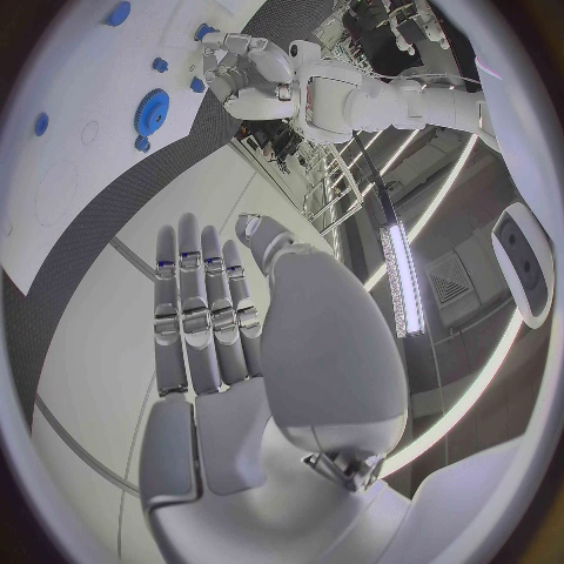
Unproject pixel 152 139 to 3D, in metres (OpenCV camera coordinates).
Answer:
(-0.214, -0.197, 0.182)

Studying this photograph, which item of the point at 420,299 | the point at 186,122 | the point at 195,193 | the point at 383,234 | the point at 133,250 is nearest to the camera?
the point at 186,122

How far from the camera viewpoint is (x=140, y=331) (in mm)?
887

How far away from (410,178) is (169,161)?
380.8 centimetres

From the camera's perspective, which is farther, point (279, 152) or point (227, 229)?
point (279, 152)

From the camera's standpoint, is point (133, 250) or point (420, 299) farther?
point (133, 250)

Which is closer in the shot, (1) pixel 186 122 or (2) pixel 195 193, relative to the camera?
(1) pixel 186 122

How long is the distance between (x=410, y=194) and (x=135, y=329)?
13.647ft

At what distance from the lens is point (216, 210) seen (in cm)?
117.7

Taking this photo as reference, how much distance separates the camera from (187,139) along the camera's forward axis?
298 millimetres

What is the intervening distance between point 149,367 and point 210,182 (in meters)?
1.248

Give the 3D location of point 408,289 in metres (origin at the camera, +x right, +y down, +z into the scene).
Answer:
(0.501, 0.023, 0.488)

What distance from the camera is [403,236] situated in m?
0.523

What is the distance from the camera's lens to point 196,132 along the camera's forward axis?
1.027ft

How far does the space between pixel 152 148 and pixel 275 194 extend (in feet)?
4.006

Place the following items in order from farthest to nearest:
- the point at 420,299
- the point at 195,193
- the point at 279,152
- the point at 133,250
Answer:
the point at 279,152, the point at 195,193, the point at 133,250, the point at 420,299

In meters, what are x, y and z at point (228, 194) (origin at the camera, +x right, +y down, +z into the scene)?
(-0.400, -0.584, 1.221)

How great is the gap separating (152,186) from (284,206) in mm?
1179

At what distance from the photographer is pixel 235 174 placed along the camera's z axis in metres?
1.232

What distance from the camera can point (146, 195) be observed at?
296mm

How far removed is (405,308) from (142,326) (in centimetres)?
151.8

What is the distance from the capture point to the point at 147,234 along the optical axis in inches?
34.54

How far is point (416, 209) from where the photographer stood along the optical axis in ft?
6.974
